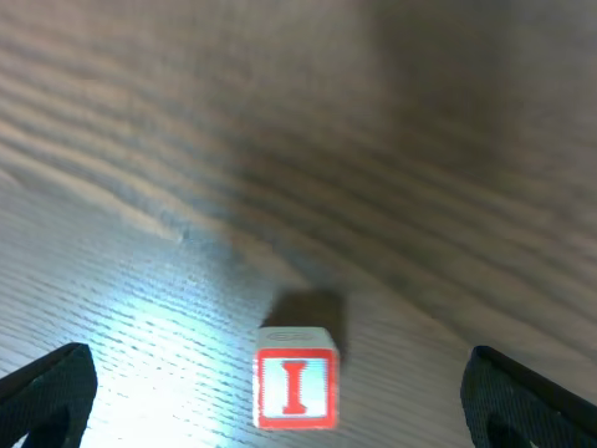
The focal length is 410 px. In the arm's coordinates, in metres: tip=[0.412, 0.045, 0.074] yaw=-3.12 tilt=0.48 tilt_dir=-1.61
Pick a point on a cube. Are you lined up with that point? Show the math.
Cube: pixel (295, 362)
Where the gripper would land: (266, 306)
Gap right in the image ≈ 0.010 m
Gap up in the image ≈ -0.015 m
Image right, in the arm's axes = (cos(yaw), sin(yaw)) = (cos(-3.12), sin(-3.12)) = (-1.000, -0.022)
Image up, in the arm's axes = (-sin(yaw), cos(yaw)) = (0.022, -1.000)
Move = gap right * image right + gap up * image up = 0.010 * (-1.000, -0.022) + (-0.015) * (0.022, -1.000) = (-0.010, 0.015) m
Target = tip + move = (0.412, 0.045) + (-0.010, 0.015) = (0.402, 0.060) m
Distance to move = sqrt((-0.010)^2 + 0.015^2) = 0.018 m
Lined up (within 0.02 m)? 0.018 < 0.02, so yes
